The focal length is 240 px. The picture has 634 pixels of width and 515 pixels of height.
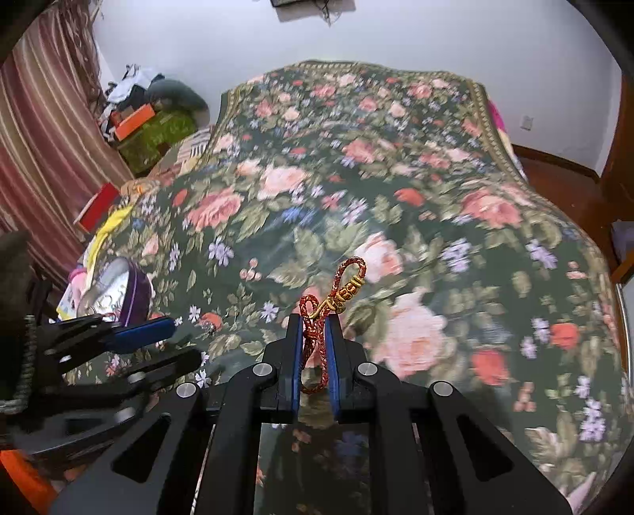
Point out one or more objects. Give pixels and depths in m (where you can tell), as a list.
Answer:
- red box (97,204)
- striped curtain (44,139)
- tin (119,289): 0.205 m
- floral bedspread (396,178): 0.220 m
- orange box (133,119): 1.010 m
- red braided cord bracelet (341,291)

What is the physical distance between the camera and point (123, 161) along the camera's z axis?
1.305m

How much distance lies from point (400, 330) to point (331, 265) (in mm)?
72

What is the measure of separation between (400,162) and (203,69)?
159.5 centimetres

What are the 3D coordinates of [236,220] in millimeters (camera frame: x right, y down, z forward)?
(-66, -38, 215)

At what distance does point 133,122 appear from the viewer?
40.32 inches

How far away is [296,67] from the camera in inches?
22.36

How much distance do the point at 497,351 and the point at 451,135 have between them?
525 millimetres

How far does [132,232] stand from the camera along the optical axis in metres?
0.288

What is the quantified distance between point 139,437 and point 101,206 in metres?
1.318

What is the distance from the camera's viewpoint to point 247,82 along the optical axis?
55.4 cm

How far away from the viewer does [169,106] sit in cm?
117.9

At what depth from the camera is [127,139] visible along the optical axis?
1125mm

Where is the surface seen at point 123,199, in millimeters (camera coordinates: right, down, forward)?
(-767, -261, 780)

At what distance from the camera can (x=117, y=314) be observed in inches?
6.87

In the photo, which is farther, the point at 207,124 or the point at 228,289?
the point at 207,124

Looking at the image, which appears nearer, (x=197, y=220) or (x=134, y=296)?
(x=134, y=296)
